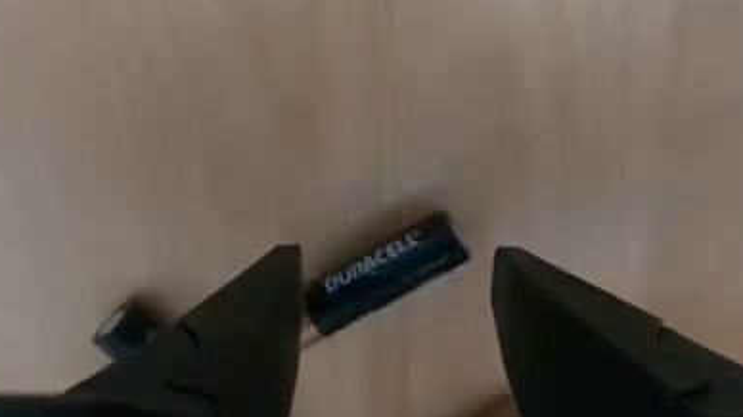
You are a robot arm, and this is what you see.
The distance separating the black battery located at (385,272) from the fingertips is 0.004 metres.
